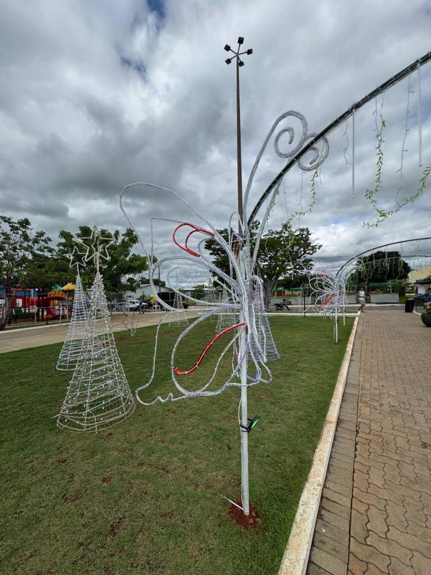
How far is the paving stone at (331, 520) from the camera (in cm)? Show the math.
Edge pixels: (317, 521), (349, 521)
Actual size ≈ 24.5 cm
Size in pixels = 349 - 317 = 32 px
Focal length ≈ 240 px
Distance from the camera = focal length × actual size / size in pixels = 240 × 24.5 / 32 = 183.8 cm
